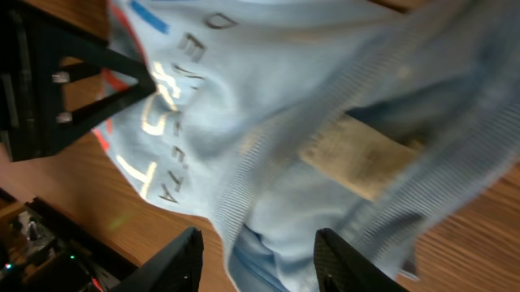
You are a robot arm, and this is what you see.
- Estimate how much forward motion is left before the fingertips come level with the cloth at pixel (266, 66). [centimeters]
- ~5.2 cm
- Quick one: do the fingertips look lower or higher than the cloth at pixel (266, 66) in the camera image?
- lower
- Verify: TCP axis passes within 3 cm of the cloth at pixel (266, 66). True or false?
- false
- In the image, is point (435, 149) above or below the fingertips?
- above
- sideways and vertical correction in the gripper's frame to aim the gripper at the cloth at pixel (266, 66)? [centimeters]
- 0.4 cm right and 5.4 cm up
